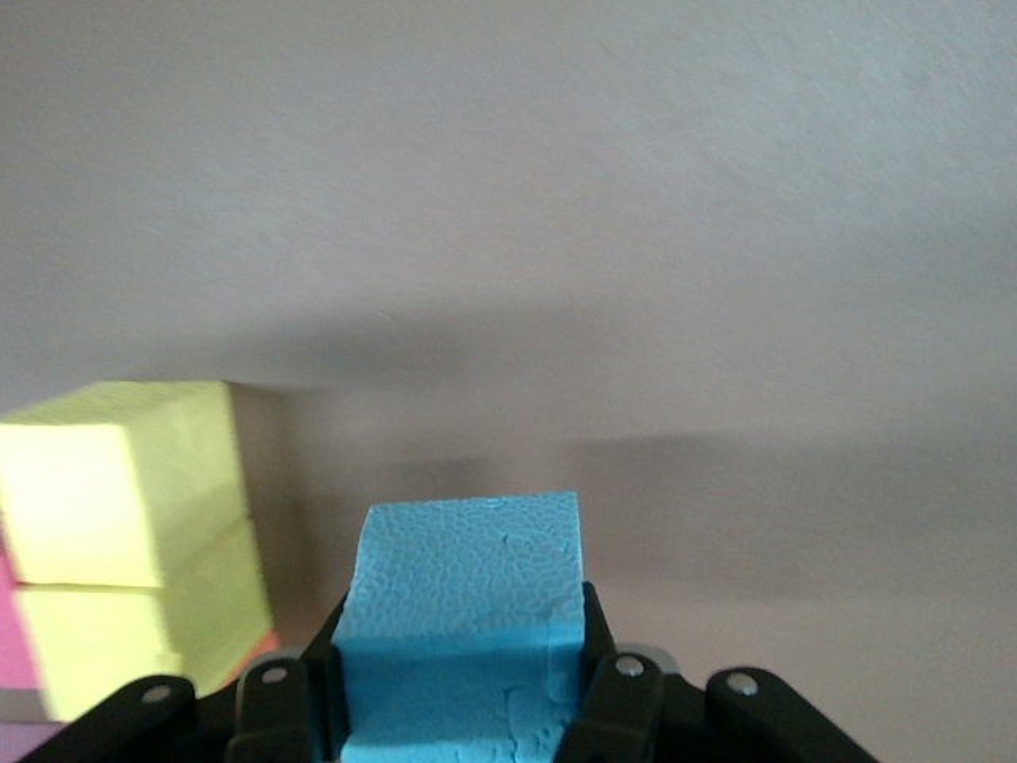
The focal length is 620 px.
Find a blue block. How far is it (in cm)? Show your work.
Pixel: (461, 631)
Opposite edges: (337, 627), (583, 627)
Size in the image = 583 - 337 = 246 px
Physical size ≈ 5.2 cm
Depth = focal length · physical size / size in the image = 620 · 5.2 / 246 = 13.1 cm
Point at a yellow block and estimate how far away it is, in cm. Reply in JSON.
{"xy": [121, 477], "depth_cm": 20.9}
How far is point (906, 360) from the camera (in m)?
0.22
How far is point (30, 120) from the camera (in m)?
0.25
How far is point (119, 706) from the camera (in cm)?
10.2
